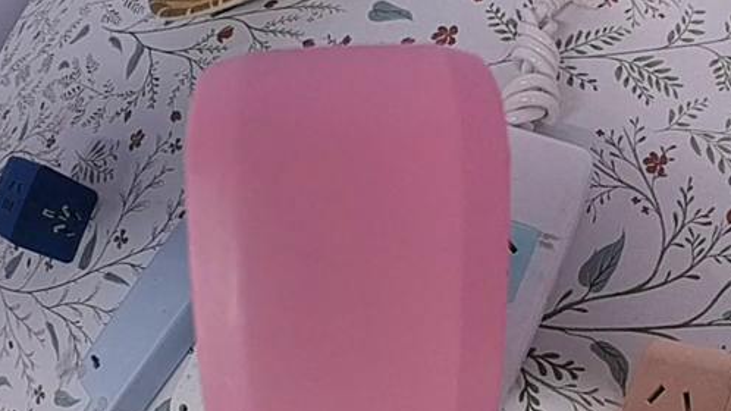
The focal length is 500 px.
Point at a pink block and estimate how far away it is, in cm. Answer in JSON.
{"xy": [347, 169], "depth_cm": 4.4}
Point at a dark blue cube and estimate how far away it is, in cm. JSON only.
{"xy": [40, 209], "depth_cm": 30.8}
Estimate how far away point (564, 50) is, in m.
0.250
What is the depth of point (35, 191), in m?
0.302
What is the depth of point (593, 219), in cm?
21.8
